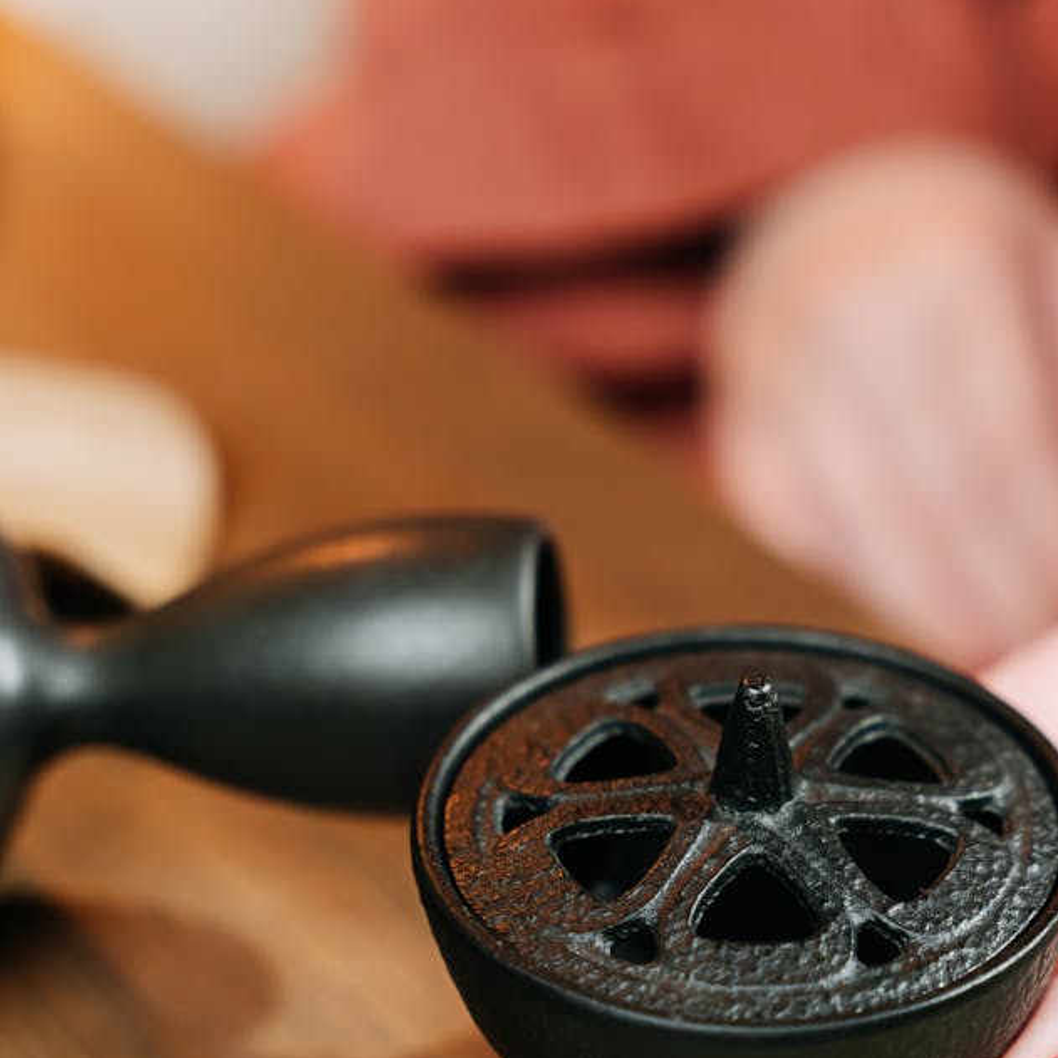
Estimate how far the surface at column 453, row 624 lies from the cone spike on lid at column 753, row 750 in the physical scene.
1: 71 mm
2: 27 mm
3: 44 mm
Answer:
1
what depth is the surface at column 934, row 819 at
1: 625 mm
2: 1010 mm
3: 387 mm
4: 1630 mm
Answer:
3
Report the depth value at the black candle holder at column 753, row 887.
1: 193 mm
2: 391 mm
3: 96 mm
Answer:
2
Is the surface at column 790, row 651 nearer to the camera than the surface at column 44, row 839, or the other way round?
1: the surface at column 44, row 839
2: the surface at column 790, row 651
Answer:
2
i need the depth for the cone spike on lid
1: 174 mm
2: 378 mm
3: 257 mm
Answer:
2
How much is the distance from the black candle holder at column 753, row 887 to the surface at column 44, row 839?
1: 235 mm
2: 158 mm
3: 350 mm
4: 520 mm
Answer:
2
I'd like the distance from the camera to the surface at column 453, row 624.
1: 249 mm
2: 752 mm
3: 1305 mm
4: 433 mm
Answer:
4
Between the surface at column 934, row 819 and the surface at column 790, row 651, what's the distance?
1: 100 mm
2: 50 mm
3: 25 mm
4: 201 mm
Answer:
2
